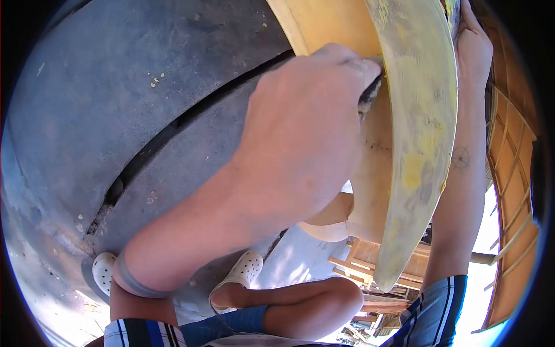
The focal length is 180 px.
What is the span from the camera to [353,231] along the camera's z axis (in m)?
0.373

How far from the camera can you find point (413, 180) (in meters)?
0.129

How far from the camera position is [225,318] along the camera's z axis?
34.4 centimetres

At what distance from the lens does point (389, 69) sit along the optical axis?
89mm

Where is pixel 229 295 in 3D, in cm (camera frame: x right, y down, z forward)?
(-13.3, 35.8, 45.8)

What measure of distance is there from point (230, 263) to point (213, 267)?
64 mm

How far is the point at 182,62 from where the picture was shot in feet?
1.129

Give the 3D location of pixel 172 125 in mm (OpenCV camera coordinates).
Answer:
(-324, -179, 493)

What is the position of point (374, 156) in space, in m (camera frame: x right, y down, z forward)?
(0.130, -0.031, 0.200)

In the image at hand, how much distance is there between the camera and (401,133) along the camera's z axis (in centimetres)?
11.5

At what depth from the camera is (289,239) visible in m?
0.828

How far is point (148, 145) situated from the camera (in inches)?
17.33

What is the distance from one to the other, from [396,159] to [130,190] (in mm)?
471

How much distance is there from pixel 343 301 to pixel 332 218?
202 millimetres

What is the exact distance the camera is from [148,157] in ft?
1.427
